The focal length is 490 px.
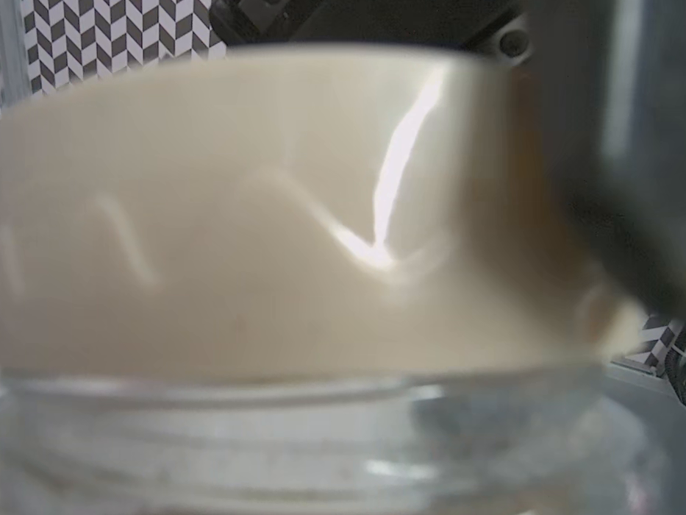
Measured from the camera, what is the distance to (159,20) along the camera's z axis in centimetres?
63.6

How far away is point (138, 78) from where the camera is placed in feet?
0.137

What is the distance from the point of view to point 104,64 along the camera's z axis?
0.673m

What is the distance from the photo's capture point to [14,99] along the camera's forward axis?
2.306 ft
